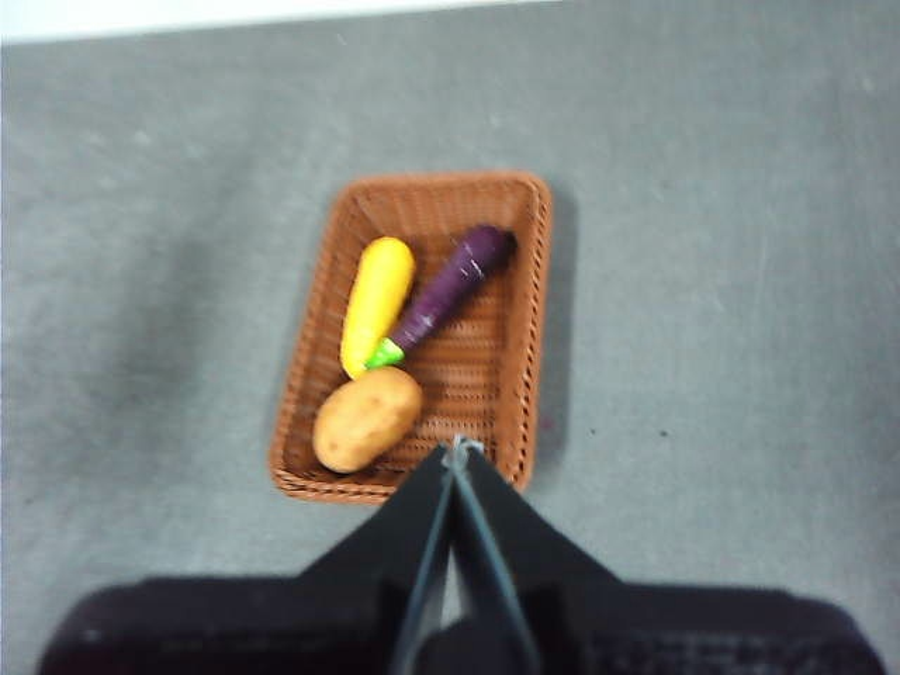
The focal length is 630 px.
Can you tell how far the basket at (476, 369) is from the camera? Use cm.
about 52.7 cm
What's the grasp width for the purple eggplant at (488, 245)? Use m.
about 0.030 m
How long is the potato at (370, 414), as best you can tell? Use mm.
about 88 mm
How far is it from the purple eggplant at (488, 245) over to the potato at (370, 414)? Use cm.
about 17.5 cm
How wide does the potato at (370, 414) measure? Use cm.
about 5.6 cm
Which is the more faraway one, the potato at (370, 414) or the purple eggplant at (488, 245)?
the purple eggplant
